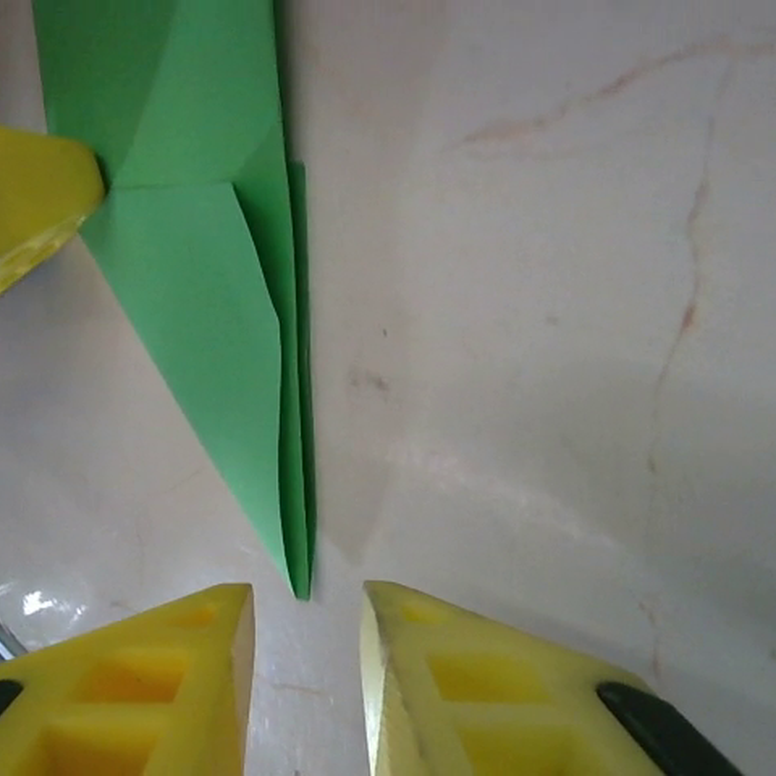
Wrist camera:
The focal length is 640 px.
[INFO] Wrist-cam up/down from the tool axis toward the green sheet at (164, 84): Up.
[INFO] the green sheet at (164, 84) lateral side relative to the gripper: Left.
